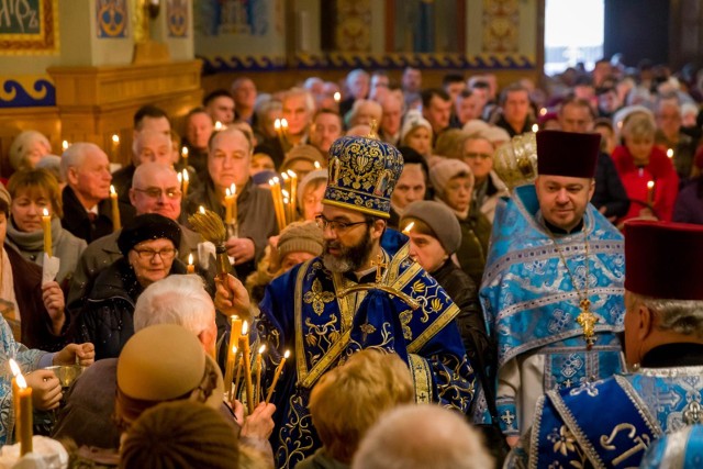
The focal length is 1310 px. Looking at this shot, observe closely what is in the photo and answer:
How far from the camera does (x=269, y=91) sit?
20.9 metres

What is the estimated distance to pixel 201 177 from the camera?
9.43 metres

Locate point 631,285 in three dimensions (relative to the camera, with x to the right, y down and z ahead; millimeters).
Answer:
(759, 137, 3551)

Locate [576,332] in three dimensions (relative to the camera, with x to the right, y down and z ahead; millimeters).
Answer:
(871, 379, 5070)

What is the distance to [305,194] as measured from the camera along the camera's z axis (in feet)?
23.0

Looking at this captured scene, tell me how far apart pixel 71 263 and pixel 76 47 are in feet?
16.4

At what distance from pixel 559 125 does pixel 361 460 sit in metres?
9.97

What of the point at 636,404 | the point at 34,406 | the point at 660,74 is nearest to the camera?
the point at 636,404

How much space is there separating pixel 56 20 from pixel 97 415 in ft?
26.0

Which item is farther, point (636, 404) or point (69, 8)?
point (69, 8)

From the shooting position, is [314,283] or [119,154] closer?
[314,283]

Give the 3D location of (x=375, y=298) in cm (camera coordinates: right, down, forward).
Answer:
(8, 21, 439)

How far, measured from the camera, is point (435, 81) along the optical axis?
23141 millimetres

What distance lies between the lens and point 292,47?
21.7 meters

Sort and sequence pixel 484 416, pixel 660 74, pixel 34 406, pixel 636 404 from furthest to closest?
pixel 660 74 > pixel 484 416 > pixel 34 406 > pixel 636 404

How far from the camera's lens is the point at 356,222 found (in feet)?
14.5

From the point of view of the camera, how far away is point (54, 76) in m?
10.9

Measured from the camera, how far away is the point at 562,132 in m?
5.23

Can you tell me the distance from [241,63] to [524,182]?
15.1 m

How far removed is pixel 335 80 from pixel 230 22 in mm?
3011

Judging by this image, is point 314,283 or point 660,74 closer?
point 314,283

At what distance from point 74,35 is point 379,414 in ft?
27.3

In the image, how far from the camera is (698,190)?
8.34 m
